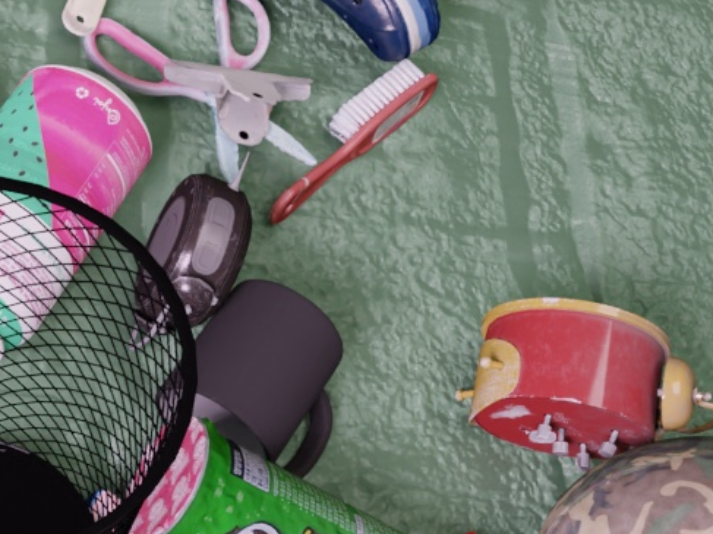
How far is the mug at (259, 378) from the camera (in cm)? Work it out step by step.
Edge pixels: (268, 280), (268, 459)
Actual span ≈ 10.6 cm
Apparent span = 459 − 280 = 179 px
Focal length ≈ 1340 px
Distance = focal length × actual span ÷ apparent span = 1340 × 10.6 ÷ 179 = 79.4 cm
